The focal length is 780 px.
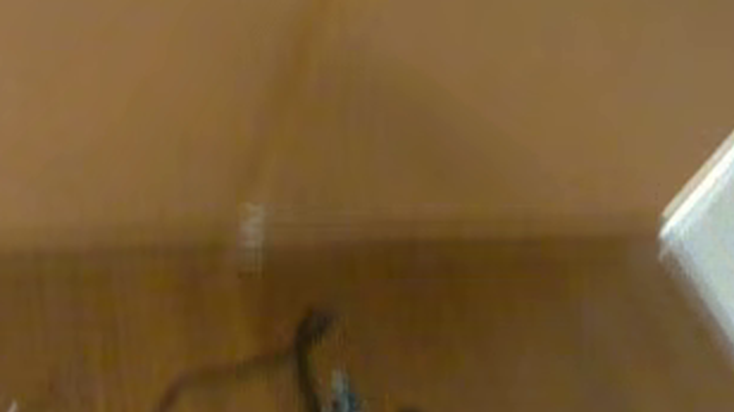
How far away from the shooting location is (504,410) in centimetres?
53.8

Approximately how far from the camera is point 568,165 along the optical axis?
23.73 inches

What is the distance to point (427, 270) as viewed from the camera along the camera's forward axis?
23.68 inches

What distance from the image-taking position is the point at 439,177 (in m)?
0.560

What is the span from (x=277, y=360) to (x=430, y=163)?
17.0 cm

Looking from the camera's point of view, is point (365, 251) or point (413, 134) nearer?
point (413, 134)

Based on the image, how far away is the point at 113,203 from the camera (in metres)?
0.476

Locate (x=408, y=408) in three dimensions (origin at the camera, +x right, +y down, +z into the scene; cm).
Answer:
(2.7, 13.2, 51.0)

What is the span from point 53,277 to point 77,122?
0.365 feet

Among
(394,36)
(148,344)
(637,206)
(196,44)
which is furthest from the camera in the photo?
(637,206)

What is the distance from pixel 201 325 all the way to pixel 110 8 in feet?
0.688

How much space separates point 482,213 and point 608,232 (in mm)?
159

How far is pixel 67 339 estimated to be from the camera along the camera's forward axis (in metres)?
0.458

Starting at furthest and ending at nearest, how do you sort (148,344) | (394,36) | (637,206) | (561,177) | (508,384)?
(637,206), (561,177), (508,384), (148,344), (394,36)

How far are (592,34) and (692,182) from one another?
0.837 feet

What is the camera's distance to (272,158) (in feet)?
1.606

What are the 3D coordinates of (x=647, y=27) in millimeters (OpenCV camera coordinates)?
(188, -120, 510)

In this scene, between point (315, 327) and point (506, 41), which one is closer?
point (506, 41)

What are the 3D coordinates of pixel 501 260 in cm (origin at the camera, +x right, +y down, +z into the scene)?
(11.2, 4.5, 64.2)

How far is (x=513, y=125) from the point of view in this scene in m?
0.542

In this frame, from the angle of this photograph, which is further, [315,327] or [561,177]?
[561,177]

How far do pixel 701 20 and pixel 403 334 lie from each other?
0.301 m

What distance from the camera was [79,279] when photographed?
485 millimetres
